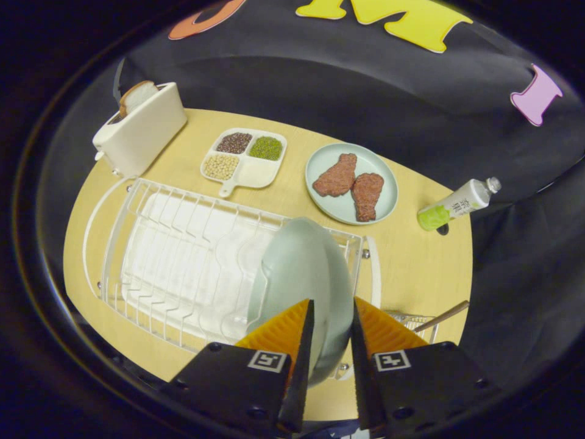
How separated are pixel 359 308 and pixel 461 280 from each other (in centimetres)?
47.2

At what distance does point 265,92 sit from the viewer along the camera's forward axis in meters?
0.43

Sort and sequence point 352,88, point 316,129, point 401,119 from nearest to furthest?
point 352,88, point 401,119, point 316,129

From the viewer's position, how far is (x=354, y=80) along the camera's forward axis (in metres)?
0.34

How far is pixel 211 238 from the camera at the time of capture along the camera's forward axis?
317 mm

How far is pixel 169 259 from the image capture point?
0.29 m

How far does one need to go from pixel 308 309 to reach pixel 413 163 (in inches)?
24.93

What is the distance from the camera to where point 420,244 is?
1.237ft

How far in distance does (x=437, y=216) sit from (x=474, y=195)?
0.352ft

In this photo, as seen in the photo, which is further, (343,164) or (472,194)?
(343,164)

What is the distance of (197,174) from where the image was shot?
14.83 inches

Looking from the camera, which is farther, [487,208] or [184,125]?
[487,208]

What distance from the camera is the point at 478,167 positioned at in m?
0.41

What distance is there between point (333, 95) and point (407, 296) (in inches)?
22.51

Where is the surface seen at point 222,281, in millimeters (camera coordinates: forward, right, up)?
(293, -119, -113)

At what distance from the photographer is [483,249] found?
0.55 meters

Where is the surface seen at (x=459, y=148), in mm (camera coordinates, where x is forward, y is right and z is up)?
(394, 485, 261)
